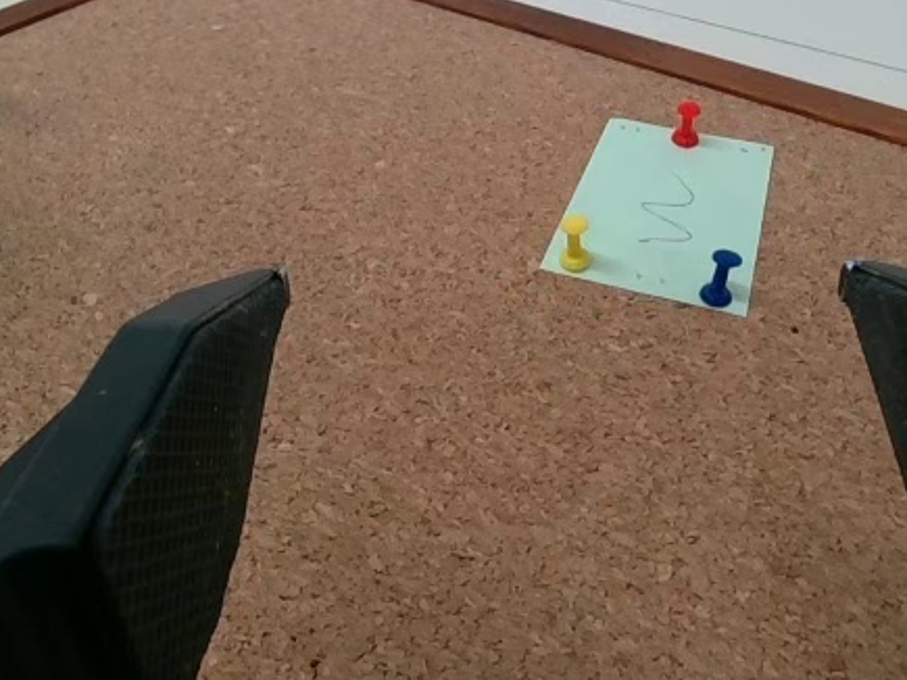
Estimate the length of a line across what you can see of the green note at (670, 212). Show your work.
Actual size ≈ 5.0 cm
Edges: (576, 191), (759, 232)
Size in the image = sqrt((759 - 576)^2 + (232 - 191)^2) = 188 px
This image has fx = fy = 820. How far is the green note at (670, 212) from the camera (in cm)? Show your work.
Depth = focal length * actual size / size in the image = 820 * 5.0 / 188 = 21.8 cm
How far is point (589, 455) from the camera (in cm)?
15.9
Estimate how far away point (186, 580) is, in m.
0.07
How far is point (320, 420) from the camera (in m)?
0.17
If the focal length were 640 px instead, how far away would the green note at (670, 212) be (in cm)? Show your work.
Depth = focal length * actual size / size in the image = 640 * 5.0 / 188 = 17.0 cm
